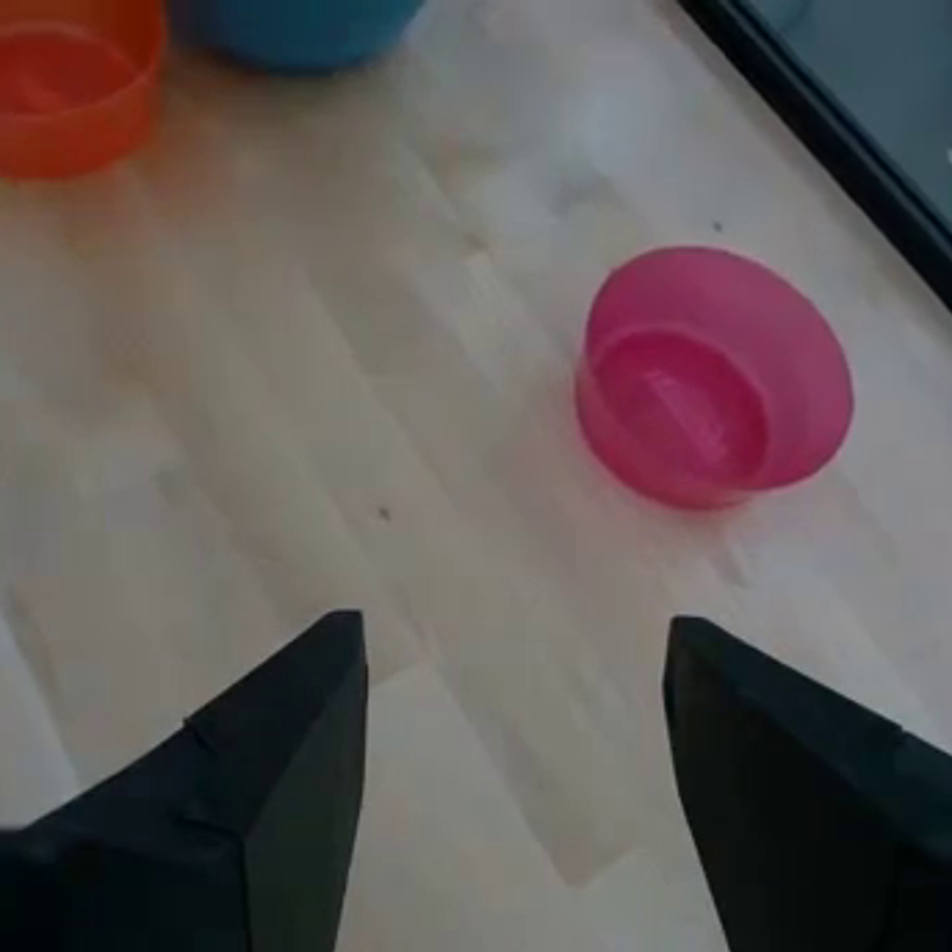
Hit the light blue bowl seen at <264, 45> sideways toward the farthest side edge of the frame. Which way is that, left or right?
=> right
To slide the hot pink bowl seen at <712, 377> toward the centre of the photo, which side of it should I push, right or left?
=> right
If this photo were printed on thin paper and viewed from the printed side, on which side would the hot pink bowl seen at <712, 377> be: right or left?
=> right
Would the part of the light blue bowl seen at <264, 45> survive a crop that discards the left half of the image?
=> no
